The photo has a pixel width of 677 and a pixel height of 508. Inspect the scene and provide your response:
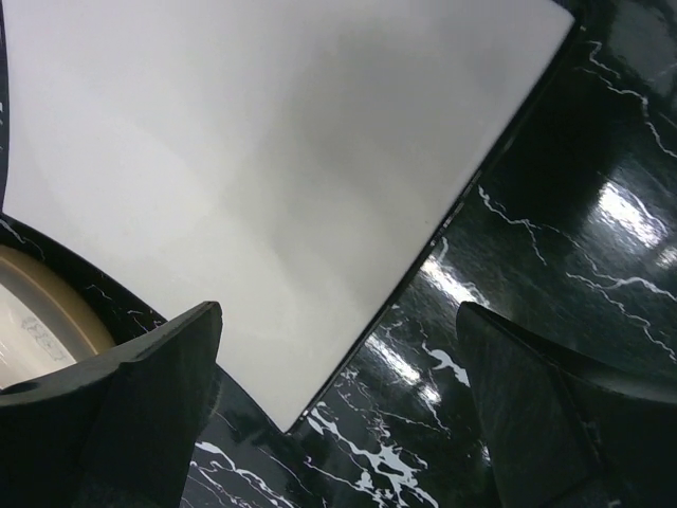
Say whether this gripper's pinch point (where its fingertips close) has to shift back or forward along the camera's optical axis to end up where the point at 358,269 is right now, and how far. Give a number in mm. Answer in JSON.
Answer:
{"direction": "forward", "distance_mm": 51}

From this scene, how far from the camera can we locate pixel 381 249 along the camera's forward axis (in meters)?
0.190

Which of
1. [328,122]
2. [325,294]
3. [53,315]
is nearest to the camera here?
[328,122]

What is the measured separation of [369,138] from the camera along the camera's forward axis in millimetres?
168

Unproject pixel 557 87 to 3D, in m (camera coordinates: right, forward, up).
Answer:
(0.071, 0.136, 0.057)

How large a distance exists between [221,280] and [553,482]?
0.186 metres

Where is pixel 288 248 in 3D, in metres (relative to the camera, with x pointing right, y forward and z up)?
(-0.027, 0.207, 0.005)

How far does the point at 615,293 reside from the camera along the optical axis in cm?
15.9

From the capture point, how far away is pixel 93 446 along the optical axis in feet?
0.239

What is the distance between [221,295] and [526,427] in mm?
175

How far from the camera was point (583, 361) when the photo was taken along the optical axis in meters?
0.090

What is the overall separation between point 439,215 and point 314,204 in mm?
57

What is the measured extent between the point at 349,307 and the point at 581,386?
0.145m

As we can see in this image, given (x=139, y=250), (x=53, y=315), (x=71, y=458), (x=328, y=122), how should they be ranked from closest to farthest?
1. (x=71, y=458)
2. (x=328, y=122)
3. (x=139, y=250)
4. (x=53, y=315)

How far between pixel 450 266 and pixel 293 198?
78 millimetres

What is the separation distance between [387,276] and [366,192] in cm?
4.2

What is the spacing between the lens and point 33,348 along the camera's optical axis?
36.5 centimetres

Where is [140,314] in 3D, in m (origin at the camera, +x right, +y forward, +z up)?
(-0.145, 0.295, -0.040)

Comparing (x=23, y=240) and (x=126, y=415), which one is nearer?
(x=126, y=415)

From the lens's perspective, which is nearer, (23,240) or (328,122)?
(328,122)

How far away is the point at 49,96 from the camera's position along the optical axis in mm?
222

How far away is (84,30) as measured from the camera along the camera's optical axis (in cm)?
19.6

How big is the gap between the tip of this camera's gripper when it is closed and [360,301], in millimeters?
61

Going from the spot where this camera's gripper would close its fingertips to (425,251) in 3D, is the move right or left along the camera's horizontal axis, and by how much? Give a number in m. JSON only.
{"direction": "right", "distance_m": 0.038}

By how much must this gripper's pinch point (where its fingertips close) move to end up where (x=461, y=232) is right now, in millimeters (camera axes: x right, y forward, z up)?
(51, 23, 30)

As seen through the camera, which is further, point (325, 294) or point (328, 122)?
point (325, 294)

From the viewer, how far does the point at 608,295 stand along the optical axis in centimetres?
16.0
